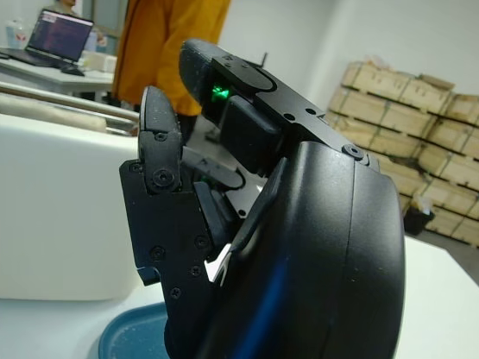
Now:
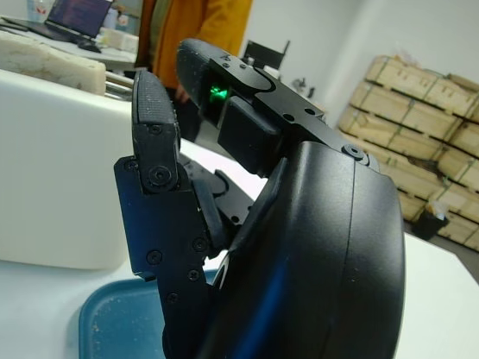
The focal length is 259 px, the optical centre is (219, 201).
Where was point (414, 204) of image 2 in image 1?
[400, 200]
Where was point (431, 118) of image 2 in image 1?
[408, 118]
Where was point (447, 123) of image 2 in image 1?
[423, 121]
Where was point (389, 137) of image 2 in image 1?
[370, 139]
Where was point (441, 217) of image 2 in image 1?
[427, 212]
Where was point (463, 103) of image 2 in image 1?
[436, 101]
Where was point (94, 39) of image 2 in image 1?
[76, 62]
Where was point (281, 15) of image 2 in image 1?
[257, 28]
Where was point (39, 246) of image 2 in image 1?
[51, 282]
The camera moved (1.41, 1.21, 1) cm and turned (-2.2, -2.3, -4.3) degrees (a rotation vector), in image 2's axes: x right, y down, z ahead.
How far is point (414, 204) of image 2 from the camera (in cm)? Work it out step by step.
Same point in image 1: (400, 200)
Lens distortion: small
Corrected for the turn = (400, 200) rotated by (2.2, 2.3, 4.3) degrees = (416, 204)
Parallax in x = 416 − 414 = 2 px, too small to triangulate
Depth by eye ≈ 284.4 cm
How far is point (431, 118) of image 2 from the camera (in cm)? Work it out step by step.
Same point in image 1: (408, 118)
Lens distortion: small
Corrected for the turn = (408, 118) rotated by (2.2, 2.3, 4.3) degrees = (433, 120)
Parallax in x = 433 − 431 = 2 px, too small to triangulate
Depth by eye ≈ 279.8 cm
